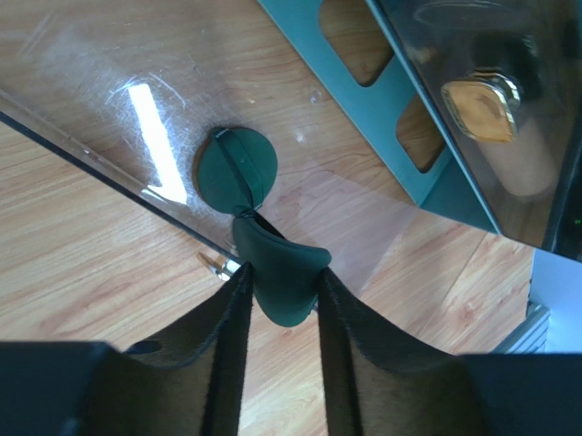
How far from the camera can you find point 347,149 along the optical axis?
29.7cm

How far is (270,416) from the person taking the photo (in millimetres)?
335

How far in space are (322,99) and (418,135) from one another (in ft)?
0.349

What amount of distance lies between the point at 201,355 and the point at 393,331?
43mm

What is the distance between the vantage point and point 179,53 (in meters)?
0.208

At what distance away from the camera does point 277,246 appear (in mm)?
131

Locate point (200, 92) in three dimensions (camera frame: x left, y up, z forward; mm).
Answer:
(51, 70, 221)

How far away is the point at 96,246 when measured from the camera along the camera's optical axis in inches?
8.31

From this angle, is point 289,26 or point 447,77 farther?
point 289,26

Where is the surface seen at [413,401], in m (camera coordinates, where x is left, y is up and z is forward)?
(-0.015, -0.022, 0.047)

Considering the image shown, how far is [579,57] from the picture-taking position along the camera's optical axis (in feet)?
0.443

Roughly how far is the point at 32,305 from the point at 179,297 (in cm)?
8.1

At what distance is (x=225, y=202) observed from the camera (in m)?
0.241

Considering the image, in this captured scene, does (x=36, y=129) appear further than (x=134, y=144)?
No

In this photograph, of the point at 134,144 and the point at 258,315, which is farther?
the point at 258,315

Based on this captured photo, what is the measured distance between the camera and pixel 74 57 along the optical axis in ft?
0.595

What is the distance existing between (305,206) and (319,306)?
156mm

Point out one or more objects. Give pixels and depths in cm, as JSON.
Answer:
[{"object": "gold cap", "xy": [499, 137], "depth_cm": 17.4}, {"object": "flat dark-green disc", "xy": [281, 292], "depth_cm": 13.2}]
